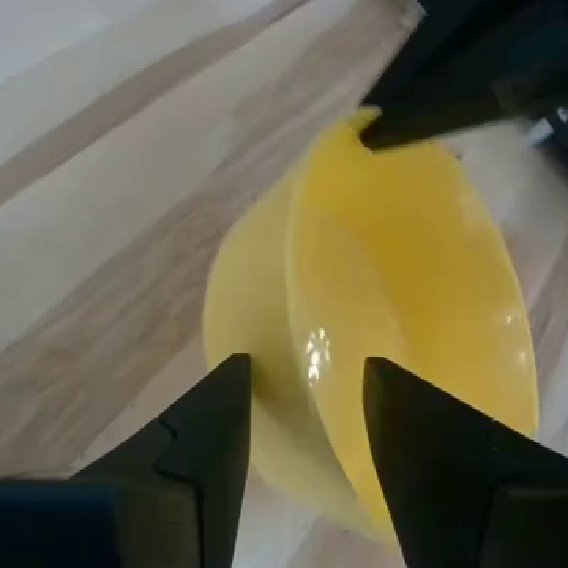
How far away along the pointing direction is the yellow bowl at <363, 269> from the gripper fingertips?
Looks like 5.8 centimeters.
Which direction and how far sideways to align the fingertips with the yellow bowl at <363, 269>?
It's 2.2 centimeters right.
